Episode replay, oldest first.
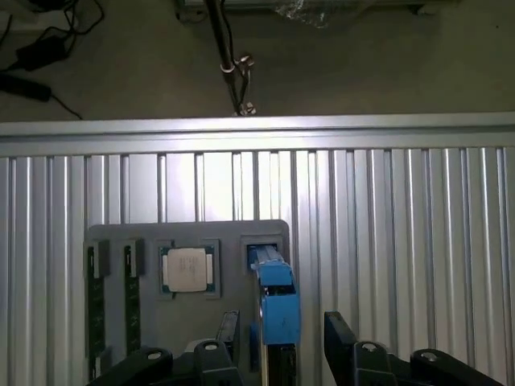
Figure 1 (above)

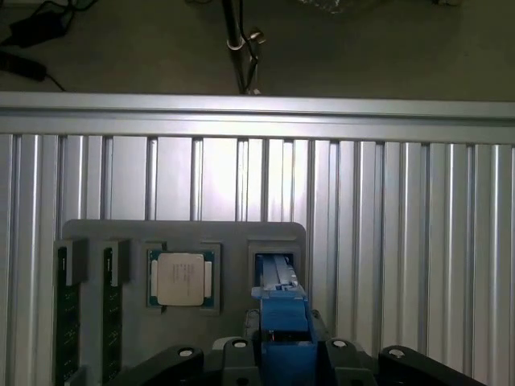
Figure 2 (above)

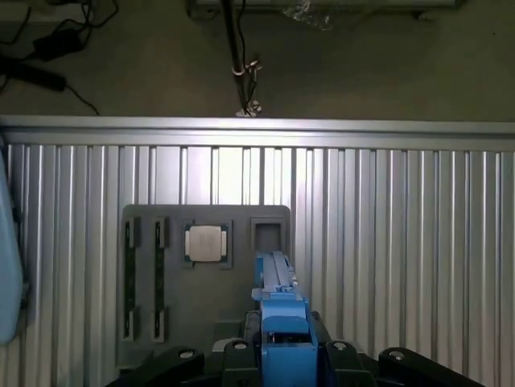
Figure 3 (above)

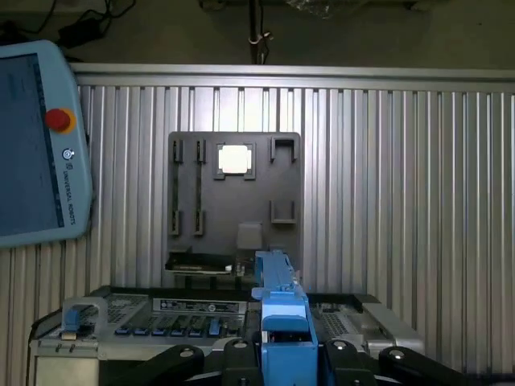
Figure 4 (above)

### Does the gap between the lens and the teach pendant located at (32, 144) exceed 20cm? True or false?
true

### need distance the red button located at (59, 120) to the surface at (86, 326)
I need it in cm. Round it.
about 29cm

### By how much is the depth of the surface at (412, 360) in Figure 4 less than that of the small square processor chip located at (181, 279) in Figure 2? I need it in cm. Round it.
16cm

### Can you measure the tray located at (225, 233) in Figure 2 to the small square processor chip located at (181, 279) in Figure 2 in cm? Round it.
about 5cm

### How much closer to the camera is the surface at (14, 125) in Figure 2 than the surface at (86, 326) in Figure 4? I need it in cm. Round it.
8cm

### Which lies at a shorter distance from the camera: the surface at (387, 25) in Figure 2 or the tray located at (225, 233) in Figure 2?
the tray located at (225, 233) in Figure 2

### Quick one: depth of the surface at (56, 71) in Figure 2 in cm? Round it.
about 111cm

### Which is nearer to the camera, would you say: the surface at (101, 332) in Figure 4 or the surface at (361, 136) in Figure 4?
the surface at (101, 332) in Figure 4

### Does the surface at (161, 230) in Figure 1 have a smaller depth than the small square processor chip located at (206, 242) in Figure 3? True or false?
true

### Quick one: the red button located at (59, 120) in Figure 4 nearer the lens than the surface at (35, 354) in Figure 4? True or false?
false

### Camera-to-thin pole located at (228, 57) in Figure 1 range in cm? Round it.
about 48cm

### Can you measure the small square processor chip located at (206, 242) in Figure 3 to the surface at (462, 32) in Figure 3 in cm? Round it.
about 145cm

